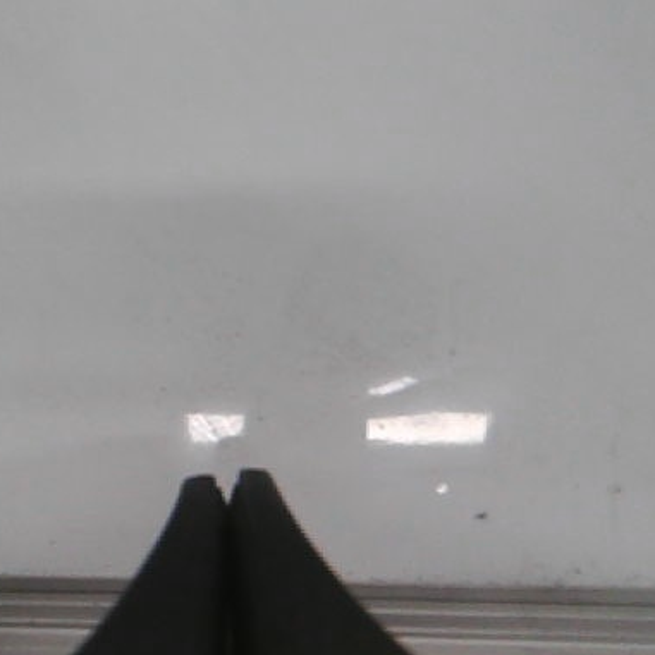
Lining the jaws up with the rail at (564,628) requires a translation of 5.8 cm right and 3.2 cm down.
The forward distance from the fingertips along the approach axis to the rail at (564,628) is 1.8 cm.
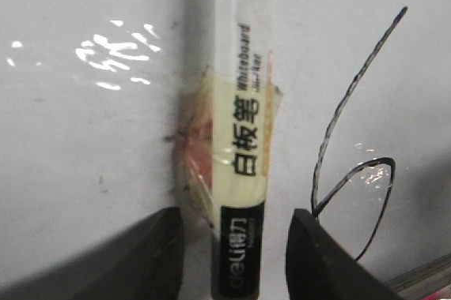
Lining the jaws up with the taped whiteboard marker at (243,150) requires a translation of 0.1 cm right and 3.0 cm up.
